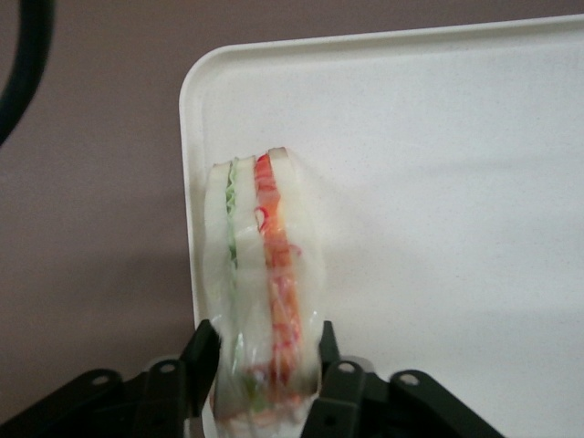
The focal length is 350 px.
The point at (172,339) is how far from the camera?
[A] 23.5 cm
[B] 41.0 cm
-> A
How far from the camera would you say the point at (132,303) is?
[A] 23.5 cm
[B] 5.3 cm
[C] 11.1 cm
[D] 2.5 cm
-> A
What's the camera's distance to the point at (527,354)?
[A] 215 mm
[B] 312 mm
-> A
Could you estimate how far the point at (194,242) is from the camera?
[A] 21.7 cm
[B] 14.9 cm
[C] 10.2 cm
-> A
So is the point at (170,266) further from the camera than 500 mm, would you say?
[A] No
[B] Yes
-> A
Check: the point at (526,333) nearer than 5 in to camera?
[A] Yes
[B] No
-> B
